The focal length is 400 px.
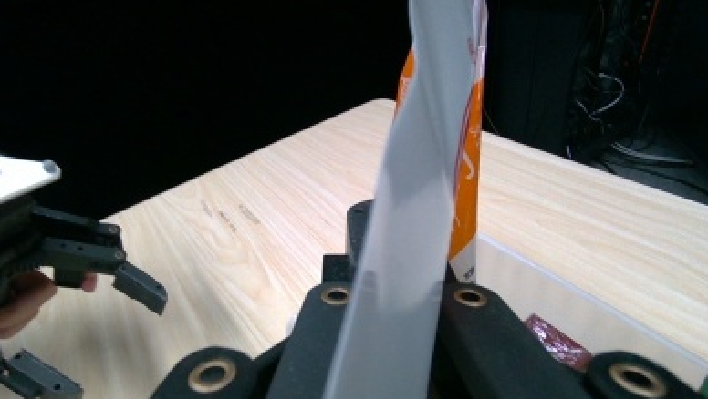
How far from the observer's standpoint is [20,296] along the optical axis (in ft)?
0.868

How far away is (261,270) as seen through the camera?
0.378 m

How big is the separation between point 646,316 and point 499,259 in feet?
0.453

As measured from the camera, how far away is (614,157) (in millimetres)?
1527

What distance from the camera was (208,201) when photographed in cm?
49.7

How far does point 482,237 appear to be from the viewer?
1.221ft

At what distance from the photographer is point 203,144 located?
91.6 cm

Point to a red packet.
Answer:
[559,341]

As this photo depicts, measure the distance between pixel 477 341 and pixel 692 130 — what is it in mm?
1662

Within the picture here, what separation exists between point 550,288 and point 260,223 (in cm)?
30.7

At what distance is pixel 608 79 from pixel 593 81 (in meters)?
0.055

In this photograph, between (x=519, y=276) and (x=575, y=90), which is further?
(x=575, y=90)

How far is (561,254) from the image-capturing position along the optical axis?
342 millimetres

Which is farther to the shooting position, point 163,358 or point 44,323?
point 44,323

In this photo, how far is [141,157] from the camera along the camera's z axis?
84.5 cm

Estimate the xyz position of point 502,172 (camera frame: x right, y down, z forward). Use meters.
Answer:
(0.168, -0.031, 0.454)

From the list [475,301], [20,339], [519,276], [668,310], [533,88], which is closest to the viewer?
[475,301]

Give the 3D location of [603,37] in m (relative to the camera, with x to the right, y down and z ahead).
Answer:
(0.877, -0.573, 1.422)
